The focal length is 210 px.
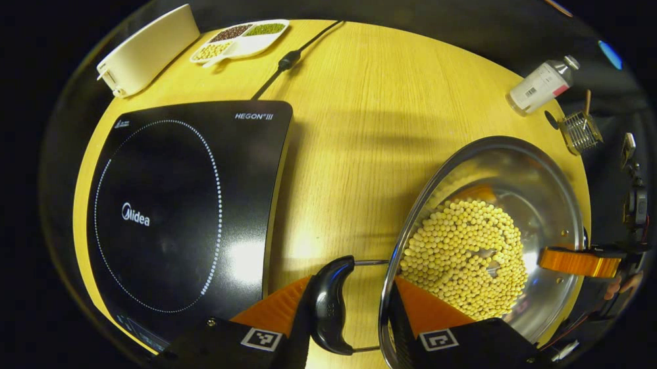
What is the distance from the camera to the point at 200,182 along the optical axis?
13.9 cm

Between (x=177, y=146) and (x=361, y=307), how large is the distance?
0.23 meters

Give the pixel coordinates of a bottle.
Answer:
(540, 86)

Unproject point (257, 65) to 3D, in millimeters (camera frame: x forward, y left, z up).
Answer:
(231, 101, 182)

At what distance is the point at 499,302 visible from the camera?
0.14m

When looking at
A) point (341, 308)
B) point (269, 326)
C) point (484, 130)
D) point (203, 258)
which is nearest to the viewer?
point (269, 326)

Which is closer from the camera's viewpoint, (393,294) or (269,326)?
(269,326)

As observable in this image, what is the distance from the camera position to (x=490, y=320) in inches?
2.10

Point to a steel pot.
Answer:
(543, 203)

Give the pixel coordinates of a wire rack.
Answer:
[581, 131]

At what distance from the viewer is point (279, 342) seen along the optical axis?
6.0cm

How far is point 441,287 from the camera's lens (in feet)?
0.51

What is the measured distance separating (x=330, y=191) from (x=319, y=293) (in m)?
0.10

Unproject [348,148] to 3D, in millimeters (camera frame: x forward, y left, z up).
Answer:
(197, -19, 39)

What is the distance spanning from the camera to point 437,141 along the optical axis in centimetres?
20.4

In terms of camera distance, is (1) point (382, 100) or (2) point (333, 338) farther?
(1) point (382, 100)

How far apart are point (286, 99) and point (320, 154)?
8.7 centimetres

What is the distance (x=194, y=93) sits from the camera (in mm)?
219

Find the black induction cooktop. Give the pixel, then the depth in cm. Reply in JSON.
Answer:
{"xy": [181, 215], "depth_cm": 13.2}

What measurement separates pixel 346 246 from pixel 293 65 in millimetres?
238

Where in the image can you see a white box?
[148,47]

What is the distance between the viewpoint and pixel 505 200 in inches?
6.81
